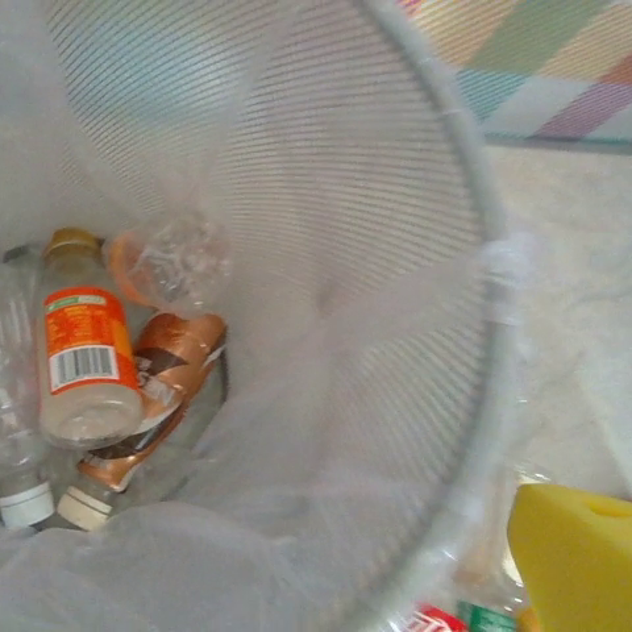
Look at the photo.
the bin at column 477, row 263 or the orange-labelled bottle at column 82, row 349 closer to end-of-arm tool: bin
the brown-labelled bottle at column 161, row 375 horizontal offset from tool tip (mm): 58 to the left
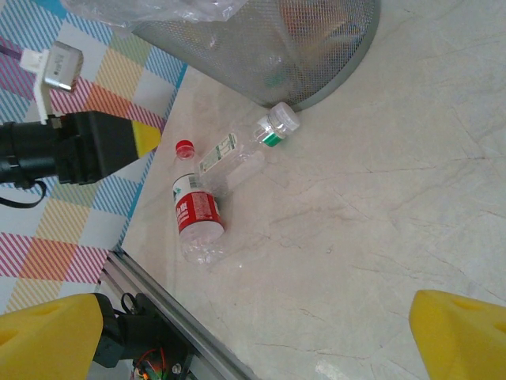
the red-labelled bottle at column 198, row 218 horizontal offset from tool tip (mm): 73 to the left
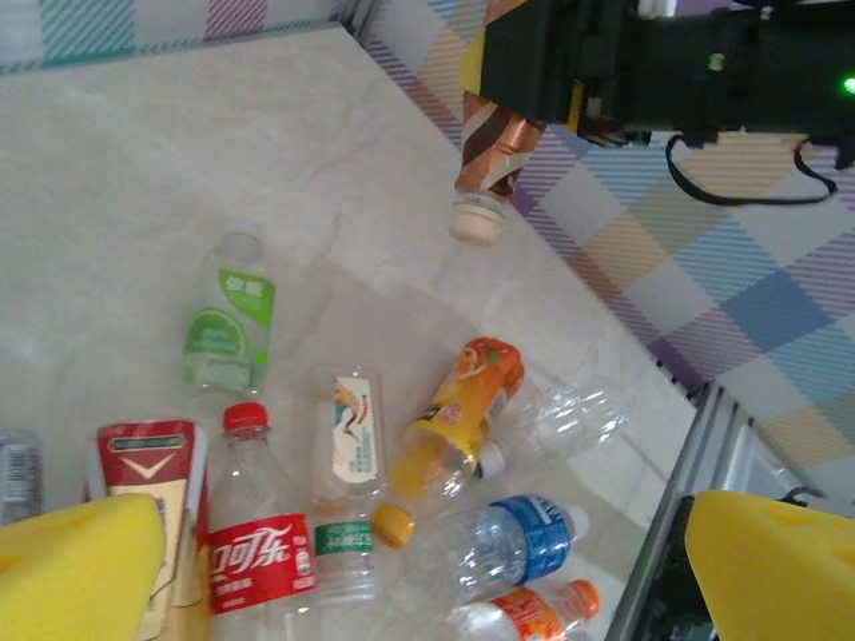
the brown-labelled bottle at column 492, row 140 horizontal offset from tool tip (mm): 43 to the right
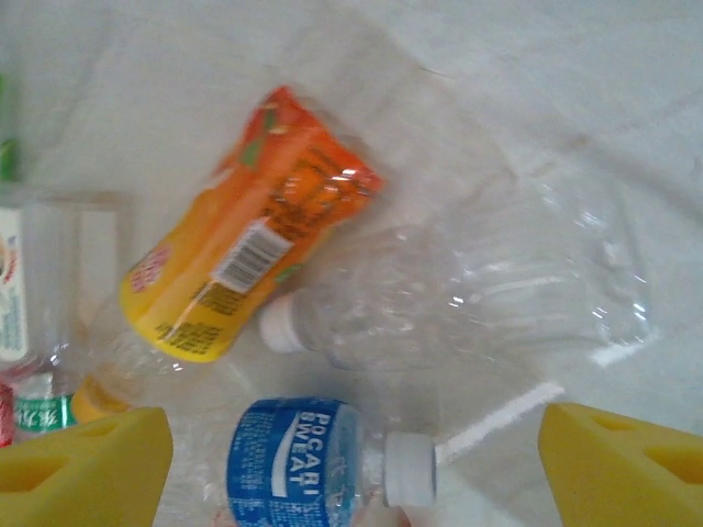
the blue-labelled bottle at column 291, row 461 horizontal offset from tool tip (mm): 25 to the left
